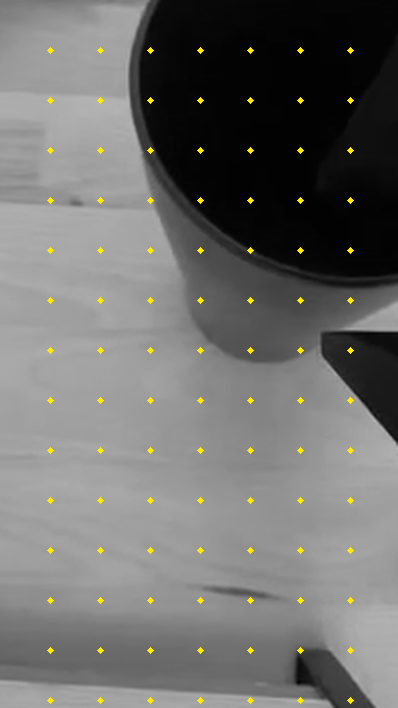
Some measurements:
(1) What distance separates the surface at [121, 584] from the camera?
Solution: 9.1 in.
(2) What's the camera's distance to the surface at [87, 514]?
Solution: 9.3 in.
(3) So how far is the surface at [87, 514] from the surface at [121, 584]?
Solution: 1.1 in.
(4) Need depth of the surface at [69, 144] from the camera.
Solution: 10.5 in.
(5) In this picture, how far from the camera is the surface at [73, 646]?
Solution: 8.9 in.
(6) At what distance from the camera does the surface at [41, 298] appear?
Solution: 10.0 in.
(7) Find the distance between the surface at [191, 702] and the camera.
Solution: 8.2 in.
